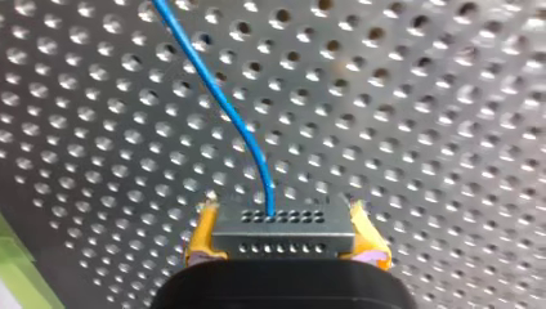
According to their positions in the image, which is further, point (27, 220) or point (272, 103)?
point (27, 220)

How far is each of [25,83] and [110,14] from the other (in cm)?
6.9

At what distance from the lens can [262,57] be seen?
0.19m

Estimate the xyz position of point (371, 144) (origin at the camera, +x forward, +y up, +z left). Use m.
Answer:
(0.214, 0.011, -0.053)

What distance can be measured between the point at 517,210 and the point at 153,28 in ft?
0.74

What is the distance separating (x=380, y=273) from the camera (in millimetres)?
82

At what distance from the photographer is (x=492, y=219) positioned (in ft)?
0.77

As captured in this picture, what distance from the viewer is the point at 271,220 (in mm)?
119

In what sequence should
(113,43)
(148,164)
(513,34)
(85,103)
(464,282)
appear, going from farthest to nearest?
(464,282) → (148,164) → (85,103) → (113,43) → (513,34)

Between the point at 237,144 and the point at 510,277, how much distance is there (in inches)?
7.96

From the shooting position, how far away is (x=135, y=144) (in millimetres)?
230

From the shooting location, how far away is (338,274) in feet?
0.26

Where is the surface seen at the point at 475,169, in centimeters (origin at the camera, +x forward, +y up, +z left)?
(21.6, -0.2, -11.1)

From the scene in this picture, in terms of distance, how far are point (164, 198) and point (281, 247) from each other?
0.16 meters

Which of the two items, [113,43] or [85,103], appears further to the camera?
[85,103]

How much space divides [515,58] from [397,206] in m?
0.10

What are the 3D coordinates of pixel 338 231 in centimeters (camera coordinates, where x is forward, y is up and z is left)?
(11.2, -1.9, -1.8)

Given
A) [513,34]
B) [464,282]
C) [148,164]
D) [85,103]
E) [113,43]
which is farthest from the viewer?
[464,282]

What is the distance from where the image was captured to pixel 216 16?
0.606 ft

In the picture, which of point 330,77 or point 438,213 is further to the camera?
point 438,213

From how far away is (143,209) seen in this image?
0.845 feet

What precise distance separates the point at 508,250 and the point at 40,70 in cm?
29.6

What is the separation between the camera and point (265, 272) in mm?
81
